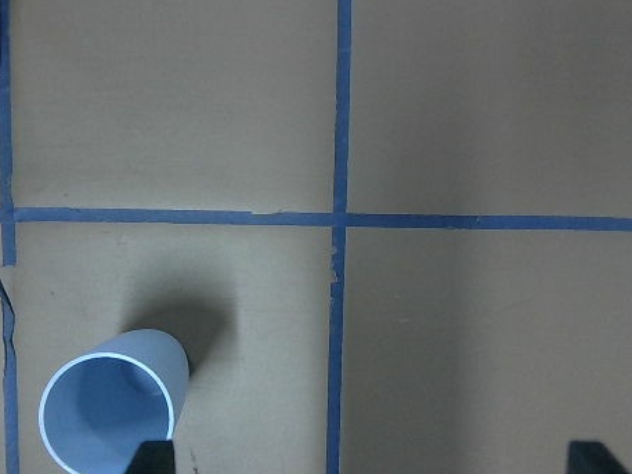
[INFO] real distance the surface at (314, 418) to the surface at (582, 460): 0.366 metres
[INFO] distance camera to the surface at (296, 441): 0.489 metres
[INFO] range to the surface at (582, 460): 0.137 metres
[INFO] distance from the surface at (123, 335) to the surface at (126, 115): 0.157 metres
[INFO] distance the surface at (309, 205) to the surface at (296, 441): 0.180 metres
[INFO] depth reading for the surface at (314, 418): 0.487 metres
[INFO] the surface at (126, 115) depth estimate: 0.461 metres
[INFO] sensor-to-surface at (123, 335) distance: 0.446 metres
